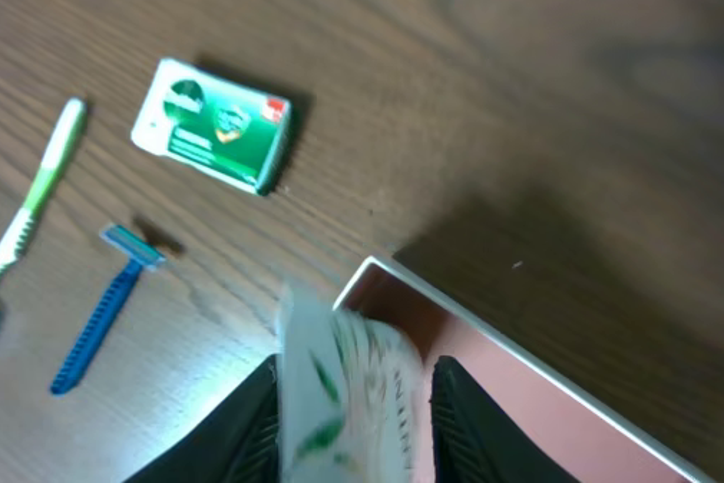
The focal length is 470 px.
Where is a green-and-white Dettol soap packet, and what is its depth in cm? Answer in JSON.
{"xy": [211, 123], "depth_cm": 26.7}
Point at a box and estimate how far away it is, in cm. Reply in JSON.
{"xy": [587, 437], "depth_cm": 24.8}
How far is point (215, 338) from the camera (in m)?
0.286
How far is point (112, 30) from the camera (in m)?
0.316
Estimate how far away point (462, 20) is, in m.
0.278
